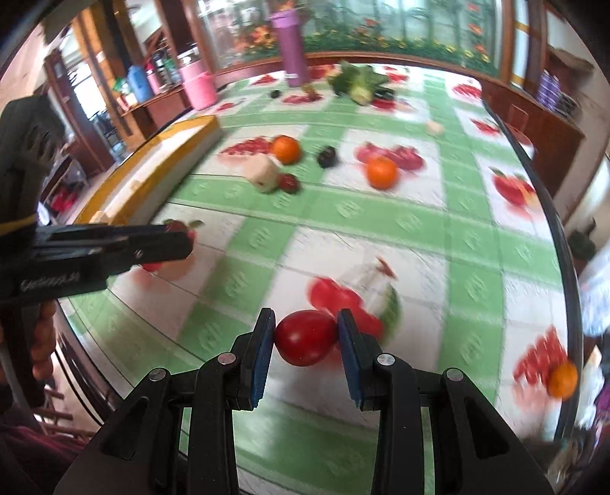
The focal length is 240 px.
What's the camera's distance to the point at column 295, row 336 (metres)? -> 0.105 metres
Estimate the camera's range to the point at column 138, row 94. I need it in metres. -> 1.171 metres
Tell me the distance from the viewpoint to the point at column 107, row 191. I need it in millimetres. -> 309 millimetres
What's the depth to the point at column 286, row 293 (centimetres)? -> 17.6 centimetres
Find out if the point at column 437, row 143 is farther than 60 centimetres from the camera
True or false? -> false
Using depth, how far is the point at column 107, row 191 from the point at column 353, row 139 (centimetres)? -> 43.3 centimetres
